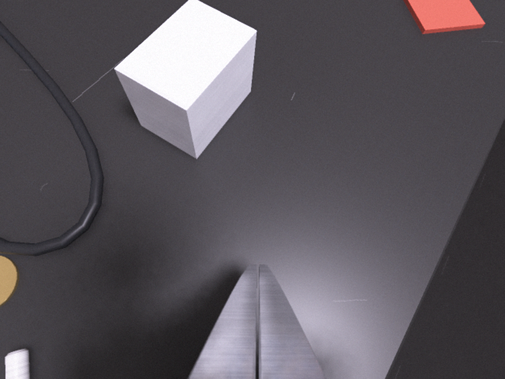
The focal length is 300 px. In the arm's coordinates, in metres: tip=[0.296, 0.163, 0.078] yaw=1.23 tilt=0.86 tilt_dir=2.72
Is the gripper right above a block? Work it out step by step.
Block: pixel (190, 75)
Going straight down, the gripper lands at: (252, 276)
Gap right in the picture ≈ -0.031 m
Gap up in the picture ≈ 0.079 m
Picture right, in the arm's axes = (cos(yaw), sin(yaw)) = (cos(1.23), sin(1.23)) = (0.334, 0.942)
Picture up, in the arm's axes = (-sin(yaw), cos(yaw)) = (-0.942, 0.334)
Move = gap right × picture right + gap up × picture up = -0.031 × (0.334, 0.942) + 0.079 × (-0.942, 0.334) = (-0.085, -0.003) m
Target = tip + move = (0.296, 0.163) + (-0.085, -0.003) = (0.211, 0.160) m
Length of the move = √((-0.085)² + (-0.003)²) = 0.085 m
Lined up (within 0.02 m)? 0.085 ≥ 0.02, so no
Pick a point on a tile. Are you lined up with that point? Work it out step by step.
Tile: pixel (443, 15)
Going straight down, the gripper lands at: (252, 276)
Gap right in the picture ≈ 0.141 m
Gap up in the picture ≈ 0.189 m
Picture right, in the arm's axes = (cos(yaw), sin(yaw)) = (cos(1.23), sin(1.23)) = (0.334, 0.942)
Picture up, in the arm's axes = (-sin(yaw), cos(yaw)) = (-0.942, 0.334)
Move = gap right × picture right + gap up × picture up = 0.141 × (0.334, 0.942) + 0.189 × (-0.942, 0.334) = (-0.131, 0.196) m
Target = tip + move = (0.296, 0.163) + (-0.131, 0.196) = (0.165, 0.359) m
Length of the move = √((-0.131)² + 0.196²) = 0.236 m
Lined up (within 0.02 m)? 0.236 ≥ 0.02, so no
